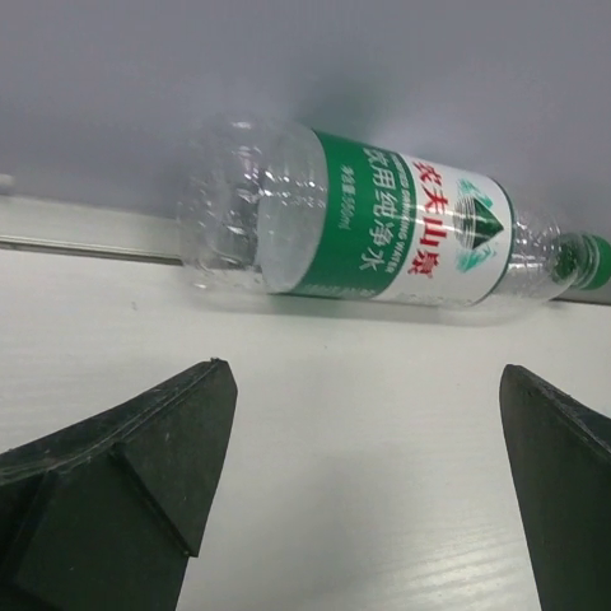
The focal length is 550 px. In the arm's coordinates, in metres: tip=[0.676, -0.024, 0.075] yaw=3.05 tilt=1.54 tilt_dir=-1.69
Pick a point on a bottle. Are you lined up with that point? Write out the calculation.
Bottle: at (323, 217)
Spot straight below the gripper: (277, 455)
Error right in the picture ≈ -0.013 m, after correcting for the viewing angle (in raw pixels, the point is right of the landing spot)
Error up in the picture ≈ 0.063 m
Picture right, in the arm's axes = (cos(yaw), sin(yaw)) = (cos(3.05), sin(3.05)) = (-0.996, 0.091)
Picture up, in the arm's axes = (-sin(yaw), cos(yaw)) = (-0.091, -0.996)
Move = error right × picture right + error up × picture up = -0.013 × (-0.996, 0.091) + 0.063 × (-0.091, -0.996) = (0.007, -0.064) m
New position = tip + move = (0.676, -0.024) + (0.007, -0.064) = (0.683, -0.088) m
Distance to move = √(0.007² + (-0.064)²) = 0.064 m
Lined up (within 0.02 m)? 0.064 ≥ 0.02, so no
